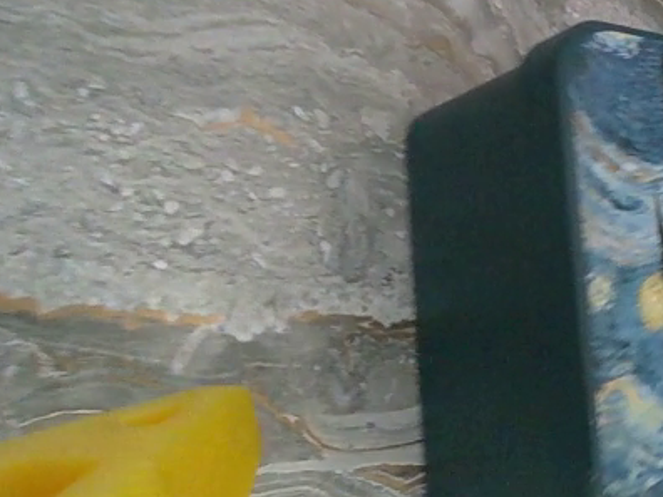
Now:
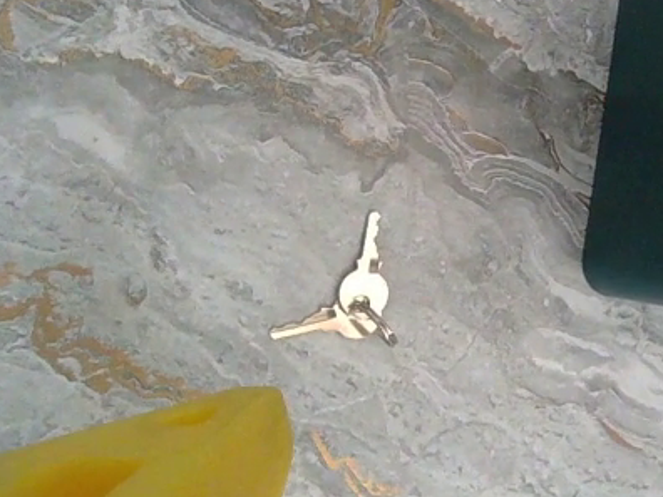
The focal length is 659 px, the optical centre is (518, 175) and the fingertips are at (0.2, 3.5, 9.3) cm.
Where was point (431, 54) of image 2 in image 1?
[59, 399]
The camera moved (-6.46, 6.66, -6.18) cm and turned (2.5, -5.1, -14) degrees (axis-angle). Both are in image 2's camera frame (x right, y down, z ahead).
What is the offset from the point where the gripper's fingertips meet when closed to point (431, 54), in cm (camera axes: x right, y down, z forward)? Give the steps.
In image 1: (59, 399)
Lens distortion: small
Without the rotation = (59, 399) rotated by (-2.5, 5.1, 14) degrees = (95, 311)
Parallax in x = 95 - 431 = -336 px
Pixels from centre = 95 - 518 = -423 px
Depth = (focal length · move right - pixels from centre · move ahead) / parallax = (659 · (-6.46) - (-423) · (-6.18)) / (-336) = (-4257.14 - 2614.14) / (-336) = -6871.28 / (-336) = 20.5 cm
Right of the camera = (x - centre x) · depth / focal length = (431 - 518) · 20.5 / 659 = -2.7 cm
Down from the camera = (y - centre y) · depth / focal length = (54 - 175) · 20.5 / 659 = -3.8 cm
From the fingertips = (right, down, depth) - fingertips = (-2.7, -3.8, 20.5) - (0.2, 3.5, 9.3) = (-2.9, -7.3, 11.2) cm
Between the fingers? no
